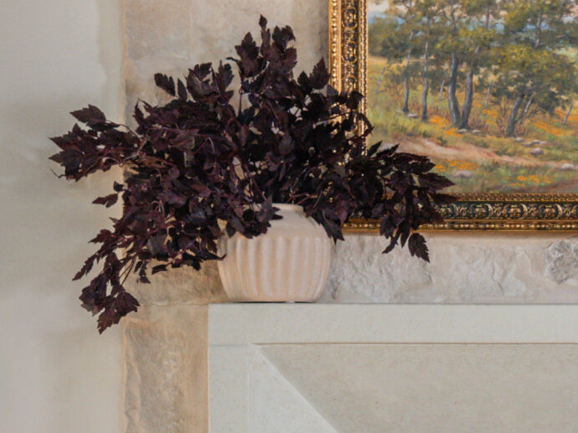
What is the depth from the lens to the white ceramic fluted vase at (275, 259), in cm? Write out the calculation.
Edges: (217, 261), (331, 261)
Real size across the view ≈ 21.1 cm
Size in pixels = 331 - 217 = 114 px
Focal length ≈ 1740 px
Depth = focal length · real size / size in pixels = 1740 · 21.1 / 114 = 322.1 cm
